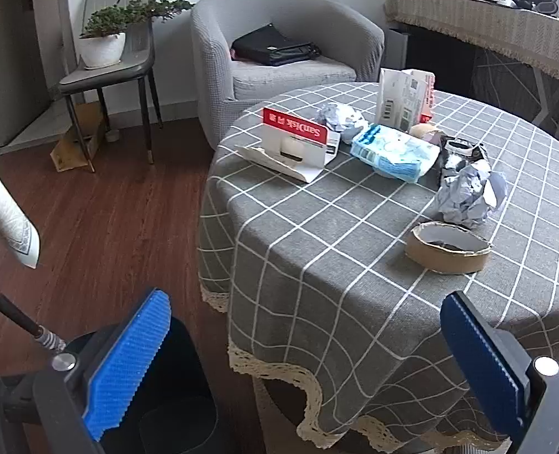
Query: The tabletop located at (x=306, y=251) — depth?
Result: I'd say 24.0 centimeters.
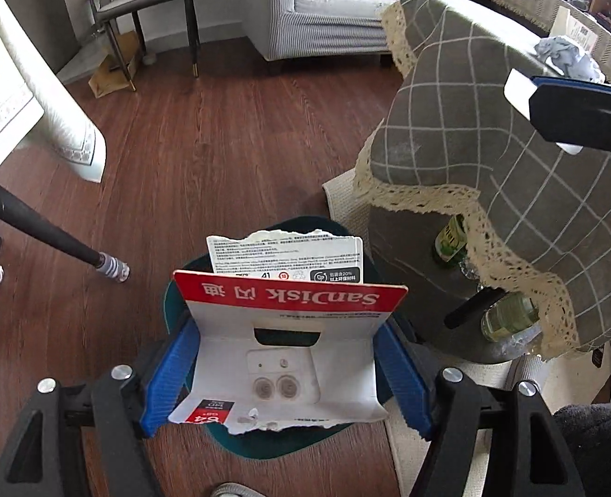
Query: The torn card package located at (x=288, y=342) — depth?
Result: I'd say 11.7 centimeters.
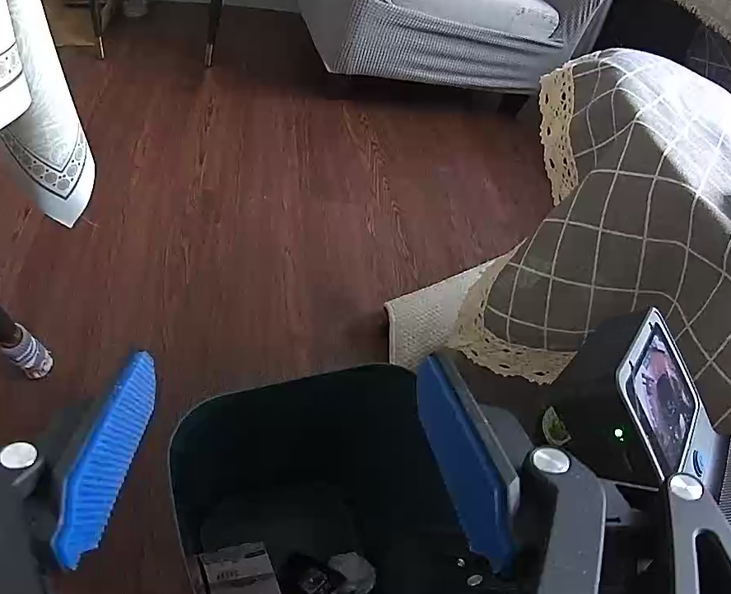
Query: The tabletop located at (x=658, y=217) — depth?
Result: I'd say 27.9 centimeters.
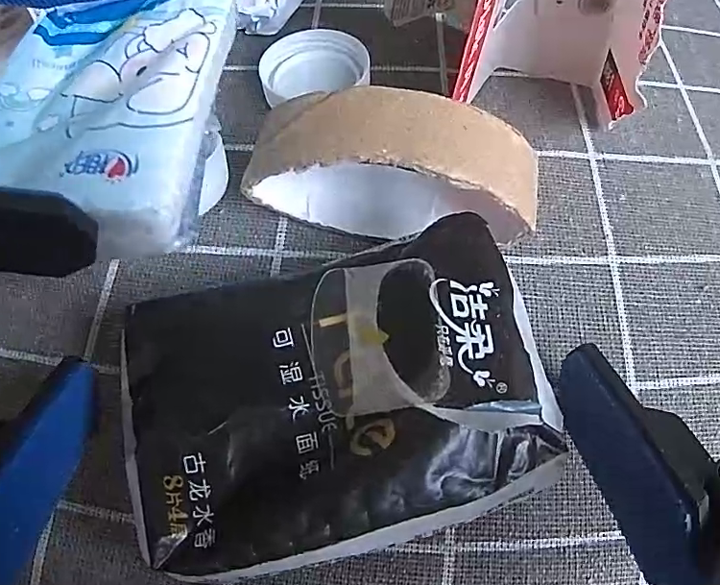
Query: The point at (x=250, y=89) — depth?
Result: I'd say 16.2 centimeters.
